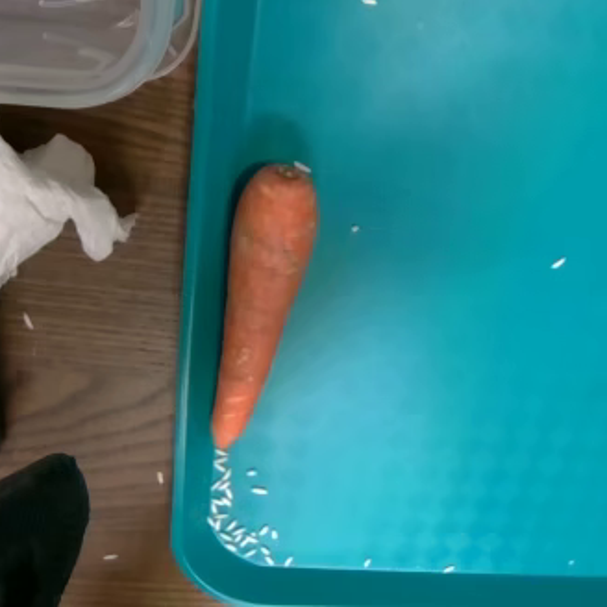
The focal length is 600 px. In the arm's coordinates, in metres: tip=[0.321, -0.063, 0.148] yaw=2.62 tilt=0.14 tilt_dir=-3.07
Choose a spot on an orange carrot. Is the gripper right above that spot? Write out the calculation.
Orange carrot: at (274, 224)
Going straight down, the gripper lands at: (326, 217)
Error right in the image: about -0.018 m
Error up in the image: about 0.006 m
Image right, in the arm's axes = (cos(yaw), sin(yaw)) = (cos(2.62), sin(2.62)) = (-0.867, 0.498)
Image up, in the arm's axes = (-sin(yaw), cos(yaw)) = (-0.498, -0.867)
Move = error right * image right + error up * image up = -0.018 * (-0.867, 0.498) + 0.006 * (-0.498, -0.867) = (0.013, -0.014) m
Target = tip + move = (0.321, -0.063) + (0.013, -0.014) = (0.334, -0.077) m
Distance to move = sqrt(0.013^2 + (-0.014)^2) = 0.019 m
Lined up (within 0.02 m)? 0.019 < 0.02, so yes
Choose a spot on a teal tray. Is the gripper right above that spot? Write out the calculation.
Teal tray: at (583, 115)
Going straight down, the gripper lands at: (326, 217)
Error right in the image: about 0.100 m
Error up in the image: about 0.039 m
Image right, in the arm's axes = (cos(yaw), sin(yaw)) = (cos(2.62), sin(2.62)) = (-0.867, 0.498)
Image up, in the arm's axes = (-sin(yaw), cos(yaw)) = (-0.498, -0.867)
Move = error right * image right + error up * image up = 0.100 * (-0.867, 0.498) + 0.039 * (-0.498, -0.867) = (-0.106, 0.016) m
Target = tip + move = (0.321, -0.063) + (-0.106, 0.016) = (0.215, -0.047) m
Distance to move = sqrt((-0.106)^2 + 0.016^2) = 0.107 m
Lined up (within 0.02 m)? 0.107 >= 0.02, so no
